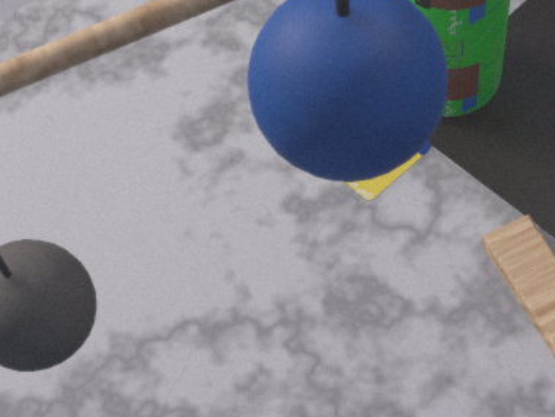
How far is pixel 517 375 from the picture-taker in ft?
2.067

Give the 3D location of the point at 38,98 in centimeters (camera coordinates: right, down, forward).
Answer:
(-14.9, -6.8, 75.2)

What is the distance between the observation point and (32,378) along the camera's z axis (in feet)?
2.150

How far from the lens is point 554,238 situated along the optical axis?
0.670 m

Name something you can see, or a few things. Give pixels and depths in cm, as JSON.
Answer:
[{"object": "ball", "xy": [347, 82], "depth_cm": 31.2}]

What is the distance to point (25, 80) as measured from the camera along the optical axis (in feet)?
0.919

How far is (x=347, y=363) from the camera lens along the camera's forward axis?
2.108 ft

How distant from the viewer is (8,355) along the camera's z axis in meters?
0.348

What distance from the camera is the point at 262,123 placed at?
0.332m

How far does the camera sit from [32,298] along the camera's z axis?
13.53 inches

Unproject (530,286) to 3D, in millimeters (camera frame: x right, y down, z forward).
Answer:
(137, 42, 643)
